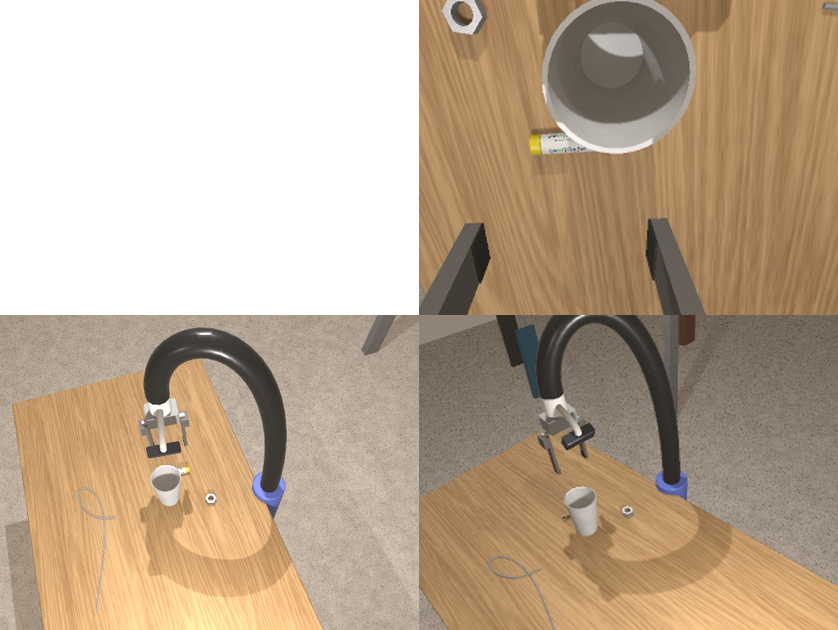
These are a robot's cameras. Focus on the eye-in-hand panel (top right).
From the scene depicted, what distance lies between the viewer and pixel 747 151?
1.058ft

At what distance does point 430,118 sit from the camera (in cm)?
28.7

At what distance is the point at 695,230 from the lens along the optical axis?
351mm

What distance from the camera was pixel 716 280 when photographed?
376 mm

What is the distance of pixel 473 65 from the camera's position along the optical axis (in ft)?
0.903

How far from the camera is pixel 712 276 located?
0.375m

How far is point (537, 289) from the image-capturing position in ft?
1.202

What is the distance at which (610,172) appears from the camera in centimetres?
32.0
